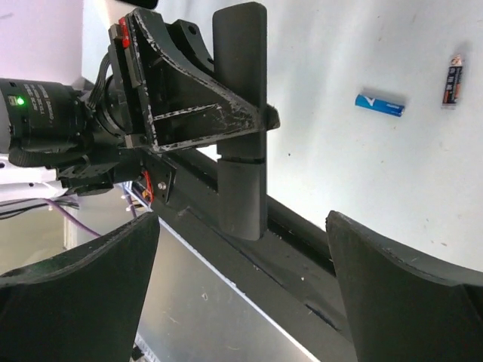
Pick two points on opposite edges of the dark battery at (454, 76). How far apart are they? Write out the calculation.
True size: about 4.0 cm
Edges: (449, 108), (458, 54)
Size in pixels = sqrt((458 - 449)^2 + (108 - 54)^2) = 55 px
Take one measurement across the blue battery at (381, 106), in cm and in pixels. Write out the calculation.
True size: about 4.3 cm
Edges: (355, 99), (403, 112)
Size in pixels = sqrt((403 - 355)^2 + (112 - 99)^2) = 50 px
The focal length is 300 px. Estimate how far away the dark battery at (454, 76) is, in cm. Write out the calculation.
Depth = focal length * true size / size in pixels = 300 * 4.0 / 55 = 21.8 cm
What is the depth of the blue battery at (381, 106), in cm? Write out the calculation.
Depth = focal length * true size / size in pixels = 300 * 4.3 / 50 = 25.8 cm
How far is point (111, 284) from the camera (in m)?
0.096
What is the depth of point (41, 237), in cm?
88.1
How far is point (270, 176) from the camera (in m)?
0.372
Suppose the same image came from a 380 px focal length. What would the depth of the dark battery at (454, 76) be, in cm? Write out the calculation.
Depth = focal length * true size / size in pixels = 380 * 4.0 / 55 = 27.6 cm
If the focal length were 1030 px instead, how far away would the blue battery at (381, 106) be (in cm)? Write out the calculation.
Depth = focal length * true size / size in pixels = 1030 * 4.3 / 50 = 88.6 cm
